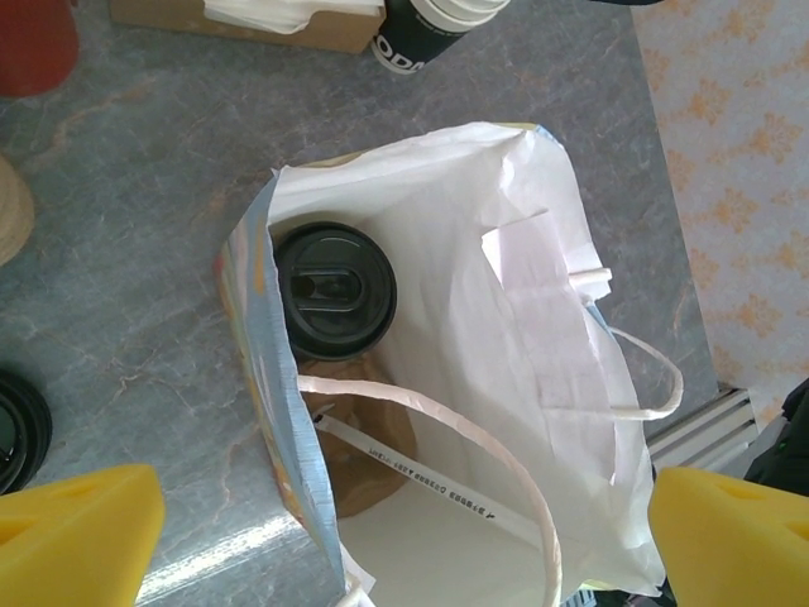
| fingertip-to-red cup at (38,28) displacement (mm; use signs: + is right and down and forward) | (-222, -92, +268) |
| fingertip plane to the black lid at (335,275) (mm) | 212 |
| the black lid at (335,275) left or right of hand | left |
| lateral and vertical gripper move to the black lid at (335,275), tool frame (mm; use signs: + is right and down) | (-43, +44) |
